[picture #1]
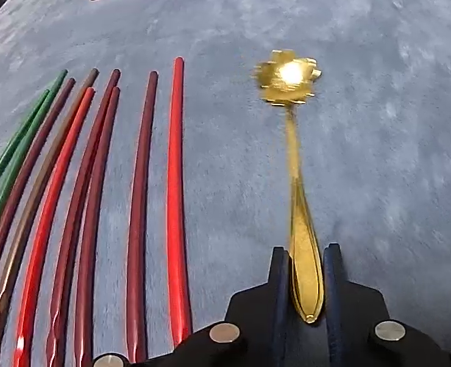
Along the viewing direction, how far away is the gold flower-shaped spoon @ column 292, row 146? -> approx. 5.7 inches
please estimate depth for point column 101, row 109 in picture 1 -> approx. 7.8 inches
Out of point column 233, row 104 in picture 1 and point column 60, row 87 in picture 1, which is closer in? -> point column 233, row 104 in picture 1
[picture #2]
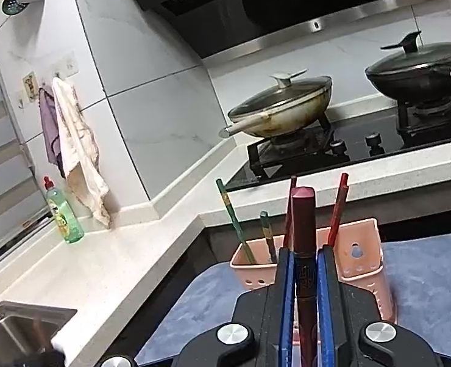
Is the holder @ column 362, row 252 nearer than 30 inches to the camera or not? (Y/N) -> Y
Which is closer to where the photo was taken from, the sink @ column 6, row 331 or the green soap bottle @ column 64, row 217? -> the sink
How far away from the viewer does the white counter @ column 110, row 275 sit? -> approx. 31.9 inches
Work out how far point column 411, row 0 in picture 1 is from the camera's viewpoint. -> approx. 7.0 inches
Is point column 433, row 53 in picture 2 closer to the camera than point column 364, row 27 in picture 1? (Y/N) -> N
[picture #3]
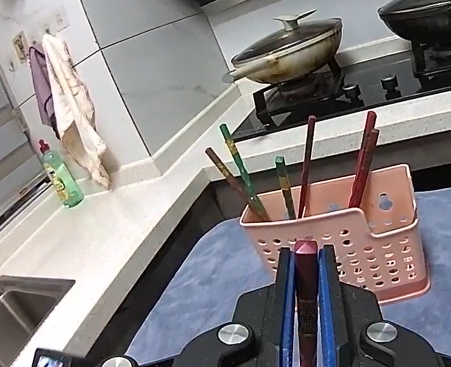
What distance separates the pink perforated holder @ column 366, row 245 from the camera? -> approx. 14.3 inches
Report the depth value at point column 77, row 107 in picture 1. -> approx. 8.3 inches
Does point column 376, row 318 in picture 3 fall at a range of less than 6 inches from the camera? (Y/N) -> Y
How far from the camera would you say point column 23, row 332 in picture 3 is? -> approx. 32.2 inches
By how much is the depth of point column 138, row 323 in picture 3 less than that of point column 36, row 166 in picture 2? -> 21.4 inches
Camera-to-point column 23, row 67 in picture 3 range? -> approx. 38.9 inches
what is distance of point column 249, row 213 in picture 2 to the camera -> approx. 35.3 inches
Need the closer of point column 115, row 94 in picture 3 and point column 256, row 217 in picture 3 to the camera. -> point column 256, row 217 in picture 3
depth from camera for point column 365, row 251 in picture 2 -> approx. 18.0 inches
